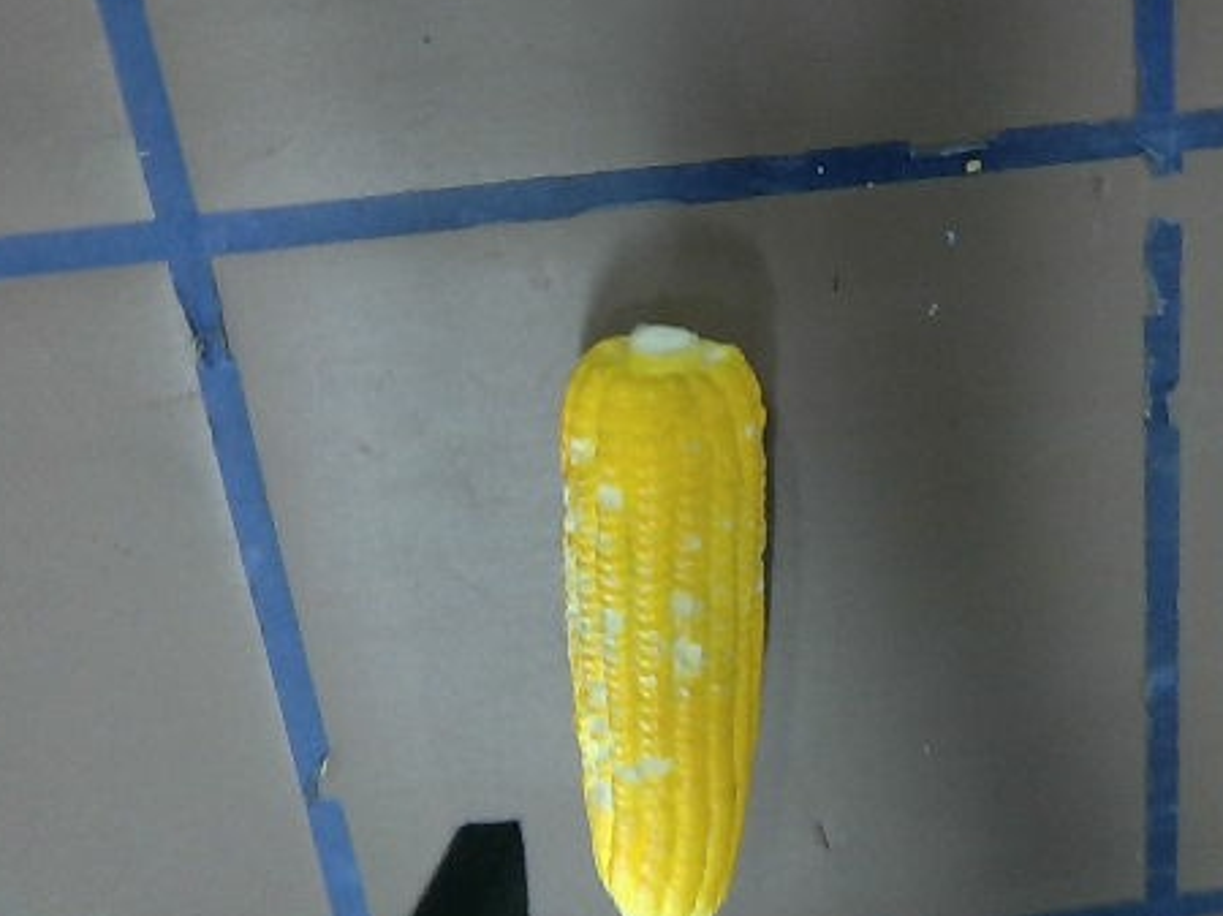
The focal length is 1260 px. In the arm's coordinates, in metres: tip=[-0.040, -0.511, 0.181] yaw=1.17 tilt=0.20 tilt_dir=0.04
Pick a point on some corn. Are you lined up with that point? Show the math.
Corn: at (664, 406)
Where the gripper would land: (786, 423)
Error right in the image ≈ -0.030 m
Error up in the image ≈ 0.020 m
Image right, in the arm's axes = (cos(yaw), sin(yaw)) = (cos(1.17), sin(1.17)) = (0.390, 0.921)
Image up, in the arm's axes = (-sin(yaw), cos(yaw)) = (-0.921, 0.390)
Move = error right × image right + error up × image up = -0.030 × (0.390, 0.921) + 0.020 × (-0.921, 0.390) = (-0.030, -0.020) m
Goal = tip + move = (-0.040, -0.511) + (-0.030, -0.020) = (-0.070, -0.531) m
Distance to move = √((-0.030)² + (-0.020)²) = 0.036 m
Lined up (within 0.02 m)? 0.036 ≥ 0.02, so no
